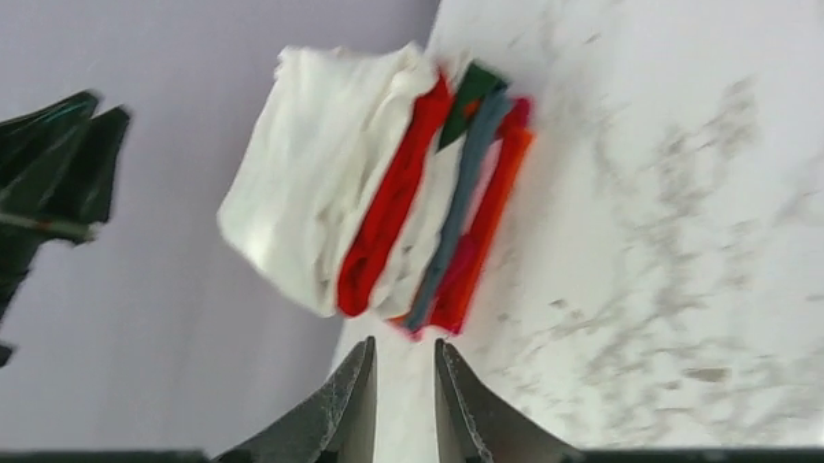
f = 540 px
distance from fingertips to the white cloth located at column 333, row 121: 33.3cm.
